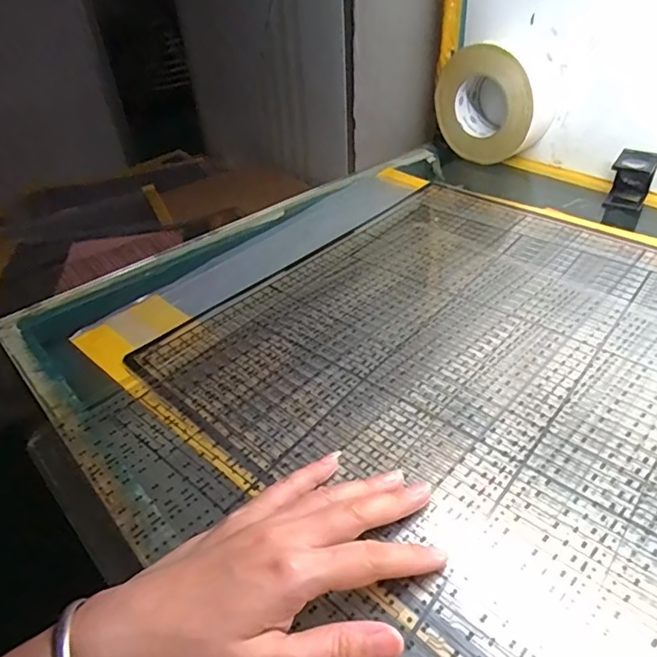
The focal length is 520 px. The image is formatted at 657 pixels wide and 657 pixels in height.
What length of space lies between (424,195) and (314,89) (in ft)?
2.299

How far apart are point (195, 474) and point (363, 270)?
0.861 ft

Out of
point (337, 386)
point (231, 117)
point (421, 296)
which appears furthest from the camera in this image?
point (231, 117)

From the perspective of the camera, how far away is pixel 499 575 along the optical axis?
26.6cm

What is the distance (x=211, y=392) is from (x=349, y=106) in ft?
2.555

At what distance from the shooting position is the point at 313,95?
3.951 feet

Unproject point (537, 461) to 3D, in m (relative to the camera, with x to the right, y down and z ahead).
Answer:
(0.128, 0.081, 0.319)

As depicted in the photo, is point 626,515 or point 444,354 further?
point 444,354

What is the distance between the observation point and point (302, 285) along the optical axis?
0.490 meters

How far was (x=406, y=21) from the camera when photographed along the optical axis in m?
0.856

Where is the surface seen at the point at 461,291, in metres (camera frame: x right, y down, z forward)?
(0.119, -0.033, 0.469)

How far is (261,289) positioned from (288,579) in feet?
0.982

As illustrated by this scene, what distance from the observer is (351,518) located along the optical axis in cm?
27.0

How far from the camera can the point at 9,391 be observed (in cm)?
67.5

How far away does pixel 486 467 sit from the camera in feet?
1.042

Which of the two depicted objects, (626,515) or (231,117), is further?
(231,117)

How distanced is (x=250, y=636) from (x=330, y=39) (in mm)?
1200

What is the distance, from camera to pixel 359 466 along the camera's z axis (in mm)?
326

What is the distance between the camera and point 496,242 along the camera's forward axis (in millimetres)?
538

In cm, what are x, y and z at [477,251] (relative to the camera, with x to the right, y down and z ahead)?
(15.0, -7.7, 52.5)

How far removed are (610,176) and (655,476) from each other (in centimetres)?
43.6

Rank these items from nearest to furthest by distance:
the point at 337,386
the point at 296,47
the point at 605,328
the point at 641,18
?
the point at 337,386
the point at 605,328
the point at 641,18
the point at 296,47

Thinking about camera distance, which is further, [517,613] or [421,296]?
[421,296]
